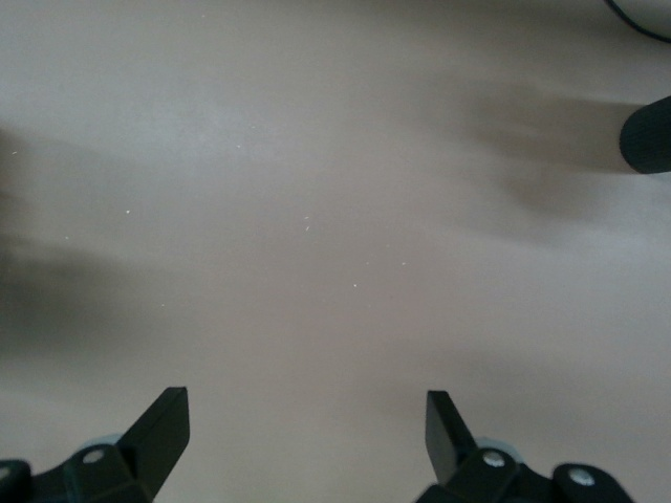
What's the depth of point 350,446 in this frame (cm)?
60.7
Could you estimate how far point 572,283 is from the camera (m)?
0.579
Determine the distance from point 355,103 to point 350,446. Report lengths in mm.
503
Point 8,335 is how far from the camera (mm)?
609
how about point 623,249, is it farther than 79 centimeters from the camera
no
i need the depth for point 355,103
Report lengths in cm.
56.8
